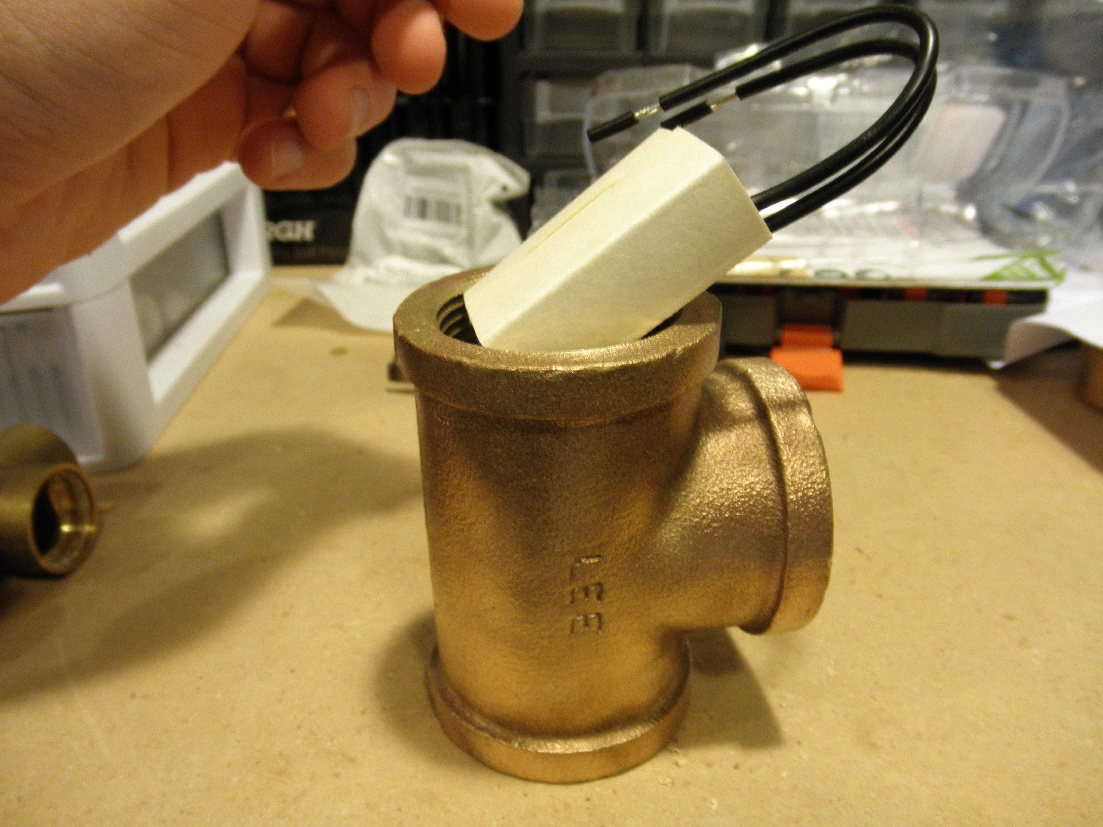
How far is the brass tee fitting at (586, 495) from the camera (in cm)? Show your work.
Edge pixels: (488, 268), (491, 767)
True size ≈ 9.4 cm
Apparent size = √((491 - 488)² + (767 - 268)²) = 499 px
Focal length ≈ 890 px
Distance from the camera = focal length · true size / apparent size = 890 · 9.4 / 499 = 16.8 cm
